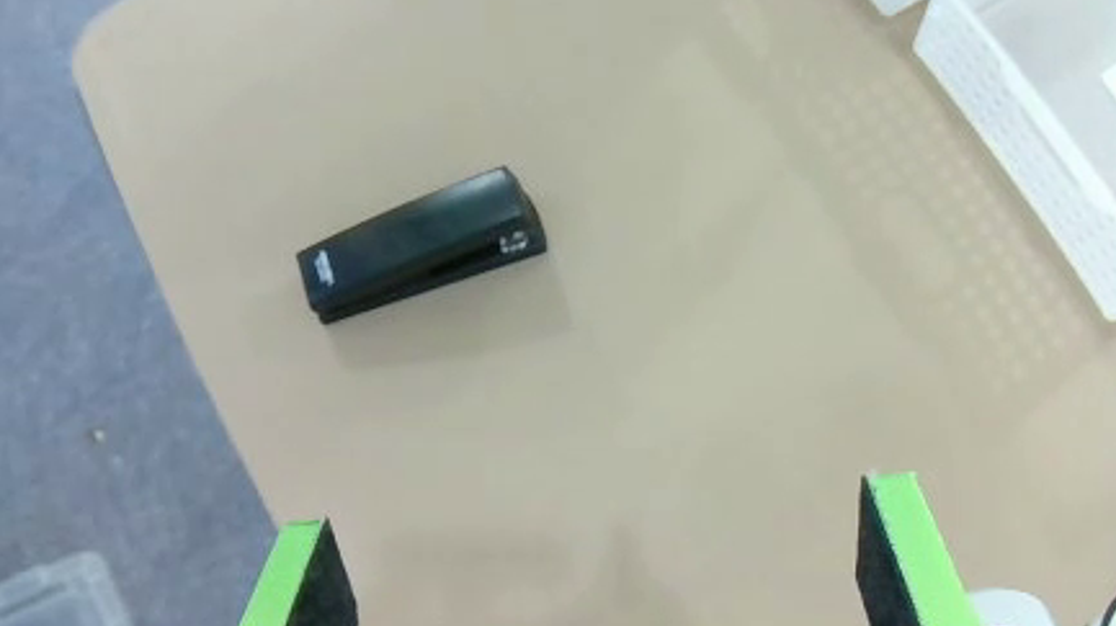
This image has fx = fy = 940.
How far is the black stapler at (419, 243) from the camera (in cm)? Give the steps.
True span: about 11.5 cm
Edge pixels: (304, 282), (534, 206)
Span in pixels = sqrt((534 - 304)^2 + (282 - 206)^2) = 242 px
Distance = focal length * true span / span in pixels = 940 * 11.5 / 242 = 44.7 cm
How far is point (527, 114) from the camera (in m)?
0.495
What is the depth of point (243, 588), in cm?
129.0
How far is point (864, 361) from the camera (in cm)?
44.7
